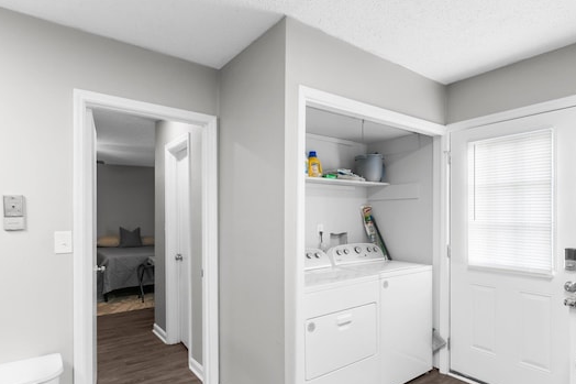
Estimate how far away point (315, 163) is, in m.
2.660
